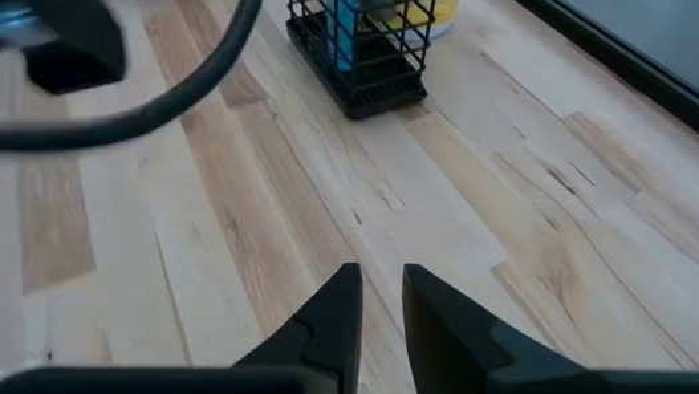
Let me know the depth of the surface at column 263, row 174. Give it in mm.
343mm
Judging from the image, how far is the surface at column 380, row 334 from the surface at column 85, row 191? Give it in mm.
251mm
What's the straight distance from the surface at column 406, row 185 over to the surface at column 264, row 137? Give it in mm.
128mm
